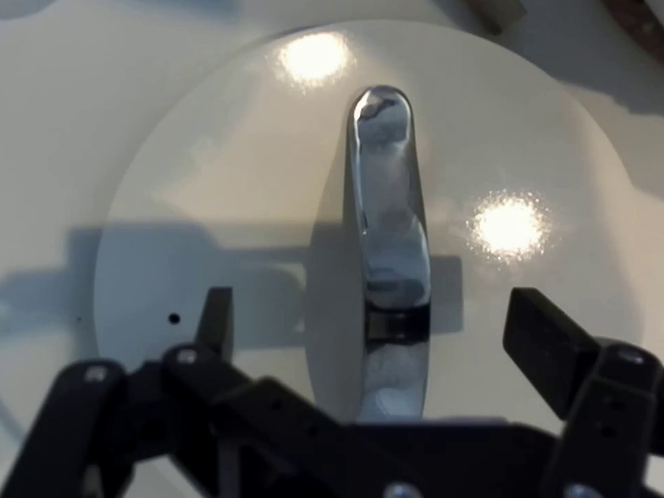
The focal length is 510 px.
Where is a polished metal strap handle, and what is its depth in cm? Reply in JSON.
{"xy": [391, 208], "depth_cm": 16.7}
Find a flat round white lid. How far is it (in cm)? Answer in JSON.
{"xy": [269, 186], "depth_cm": 18.2}
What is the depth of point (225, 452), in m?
0.097
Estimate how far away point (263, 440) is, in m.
0.084
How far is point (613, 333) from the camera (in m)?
0.200
